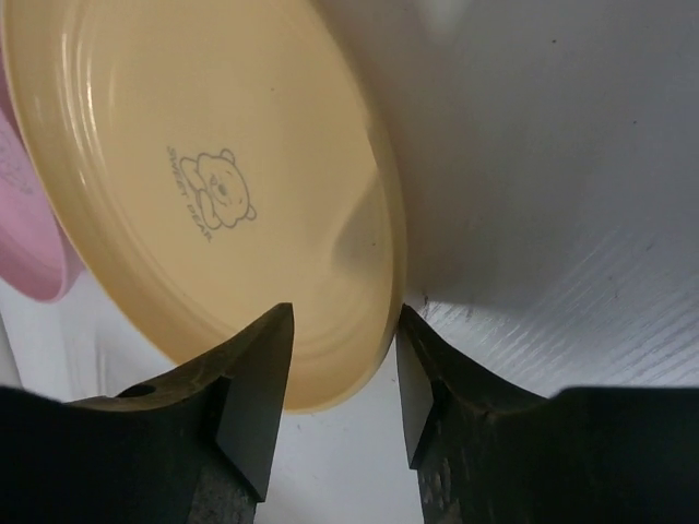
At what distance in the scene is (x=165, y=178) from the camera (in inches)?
7.68

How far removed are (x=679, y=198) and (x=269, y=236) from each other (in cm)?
13.6

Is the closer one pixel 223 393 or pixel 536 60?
pixel 223 393

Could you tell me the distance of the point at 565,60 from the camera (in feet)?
0.32

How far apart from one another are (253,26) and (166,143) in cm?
7.5

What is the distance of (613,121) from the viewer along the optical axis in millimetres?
98

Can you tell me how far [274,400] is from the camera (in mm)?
118

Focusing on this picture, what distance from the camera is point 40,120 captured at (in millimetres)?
199

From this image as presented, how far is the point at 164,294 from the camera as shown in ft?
0.76

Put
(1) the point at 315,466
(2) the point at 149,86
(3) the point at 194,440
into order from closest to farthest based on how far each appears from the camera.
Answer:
(3) the point at 194,440 → (2) the point at 149,86 → (1) the point at 315,466

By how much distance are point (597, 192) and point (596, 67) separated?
30 millimetres

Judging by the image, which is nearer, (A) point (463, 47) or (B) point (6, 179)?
(A) point (463, 47)

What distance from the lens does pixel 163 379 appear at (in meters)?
0.08

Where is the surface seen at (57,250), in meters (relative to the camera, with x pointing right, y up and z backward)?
(-0.207, 0.006, -0.290)

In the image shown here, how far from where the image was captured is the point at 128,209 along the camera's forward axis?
8.67 inches

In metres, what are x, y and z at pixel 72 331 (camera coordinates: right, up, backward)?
(-0.252, -0.064, -0.372)

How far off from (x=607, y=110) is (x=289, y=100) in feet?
0.30

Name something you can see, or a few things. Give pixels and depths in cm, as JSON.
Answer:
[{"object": "orange-yellow plate", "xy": [218, 186], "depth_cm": 17.8}]
